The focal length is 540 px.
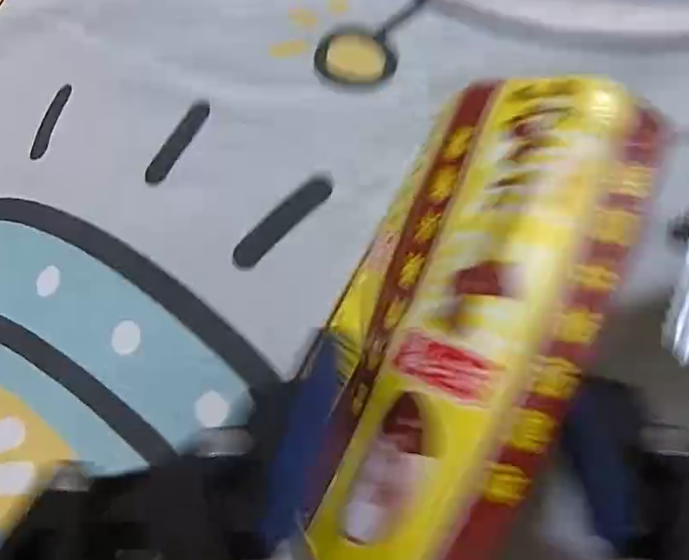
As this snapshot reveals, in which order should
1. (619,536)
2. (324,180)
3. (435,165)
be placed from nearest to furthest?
(619,536), (435,165), (324,180)

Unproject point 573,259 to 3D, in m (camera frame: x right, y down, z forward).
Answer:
(0.039, -0.003, 0.085)

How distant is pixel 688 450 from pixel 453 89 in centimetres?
11.2

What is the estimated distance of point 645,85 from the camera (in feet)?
0.42

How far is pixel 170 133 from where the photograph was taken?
0.16 m

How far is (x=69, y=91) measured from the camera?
17.3 centimetres

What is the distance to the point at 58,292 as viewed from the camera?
15.0cm

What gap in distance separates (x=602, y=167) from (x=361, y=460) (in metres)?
0.07

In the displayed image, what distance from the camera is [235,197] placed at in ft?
0.48

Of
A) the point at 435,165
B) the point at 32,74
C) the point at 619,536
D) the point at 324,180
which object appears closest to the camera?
the point at 619,536

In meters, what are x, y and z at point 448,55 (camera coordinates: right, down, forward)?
(0.029, -0.066, 0.145)

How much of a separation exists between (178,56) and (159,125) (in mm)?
27

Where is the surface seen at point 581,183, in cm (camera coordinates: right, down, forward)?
(4.2, -1.7, 8.7)

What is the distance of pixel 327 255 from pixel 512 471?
0.07 meters

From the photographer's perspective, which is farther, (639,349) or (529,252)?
(639,349)

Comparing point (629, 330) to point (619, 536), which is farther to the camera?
point (629, 330)

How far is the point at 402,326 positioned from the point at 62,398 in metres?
0.11

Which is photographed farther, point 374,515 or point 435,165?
point 435,165

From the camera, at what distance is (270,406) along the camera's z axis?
0.10 metres

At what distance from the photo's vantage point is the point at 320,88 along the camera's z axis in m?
0.15

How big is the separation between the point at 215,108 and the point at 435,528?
0.13 metres

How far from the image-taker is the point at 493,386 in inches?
3.34

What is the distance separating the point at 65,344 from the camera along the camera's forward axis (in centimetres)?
14.4
